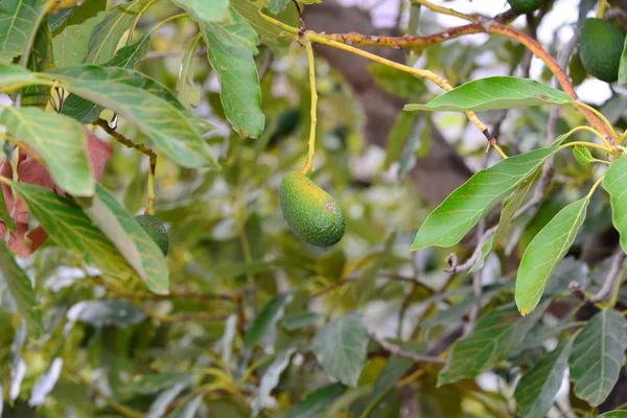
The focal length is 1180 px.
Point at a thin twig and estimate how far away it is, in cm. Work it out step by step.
Location: (407, 353)
Opposite edges: (370, 337), (442, 364)
Span in the image = √((442 - 370)² + (364 - 337)²) = 77 px
True span ≈ 8.2 cm
Depth = focal length × true span / span in the image = 1180 × 8.2 / 77 = 125.7 cm
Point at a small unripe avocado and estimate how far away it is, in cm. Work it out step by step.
Location: (310, 210)
Opposite edges: (283, 177), (335, 242)
Span in the image = √((335 - 283)² + (242 - 177)²) = 83 px
True span ≈ 6.3 cm
Depth = focal length × true span / span in the image = 1180 × 6.3 / 83 = 89.6 cm
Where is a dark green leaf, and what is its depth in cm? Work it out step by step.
Location: (140, 110)
Opposite edges: (65, 68), (215, 164)
Span in the image = √((215 - 65)² + (164 - 68)²) = 178 px
True span ≈ 11.5 cm
Depth = focal length × true span / span in the image = 1180 × 11.5 / 178 = 76.2 cm
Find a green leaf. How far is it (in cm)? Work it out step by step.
Location: (494, 95)
Opposite edges: (404, 108), (565, 93)
Span in the image = √((565 - 404)² + (108 - 93)²) = 162 px
True span ≈ 11.3 cm
Depth = focal length × true span / span in the image = 1180 × 11.3 / 162 = 82.3 cm
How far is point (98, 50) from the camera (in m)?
0.928
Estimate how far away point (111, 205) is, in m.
0.772
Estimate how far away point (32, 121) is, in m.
0.734
